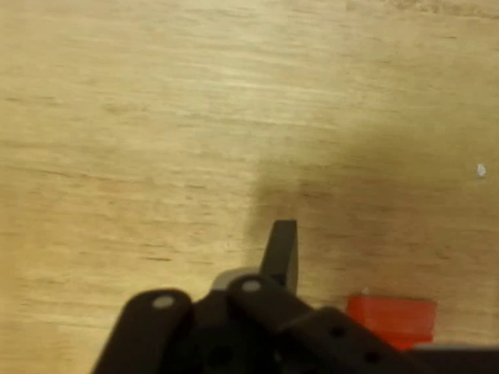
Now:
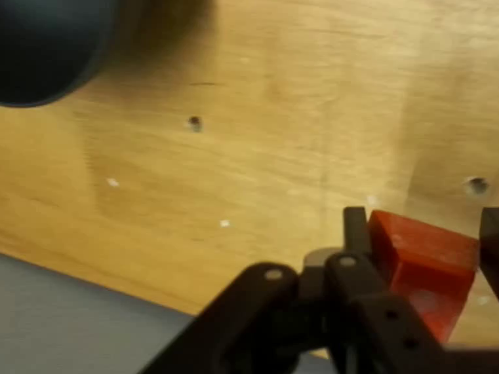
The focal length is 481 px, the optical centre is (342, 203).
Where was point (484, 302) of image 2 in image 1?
out of view
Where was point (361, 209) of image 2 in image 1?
on the gripper
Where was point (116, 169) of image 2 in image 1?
out of view
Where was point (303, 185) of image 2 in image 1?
out of view
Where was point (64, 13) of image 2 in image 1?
out of view
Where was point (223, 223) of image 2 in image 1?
out of view
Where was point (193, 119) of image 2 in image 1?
out of view
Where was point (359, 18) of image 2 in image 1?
out of view
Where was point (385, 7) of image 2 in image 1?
out of view
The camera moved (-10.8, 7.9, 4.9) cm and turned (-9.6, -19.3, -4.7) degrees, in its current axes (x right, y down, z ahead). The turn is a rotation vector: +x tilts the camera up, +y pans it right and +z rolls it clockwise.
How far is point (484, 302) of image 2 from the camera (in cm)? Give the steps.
In image 1: out of view, so can't triangulate
Estimated depth: about 26.6 cm
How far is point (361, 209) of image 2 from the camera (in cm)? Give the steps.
In image 1: it moves with the camera, so can't triangulate
Estimated depth: about 16.0 cm
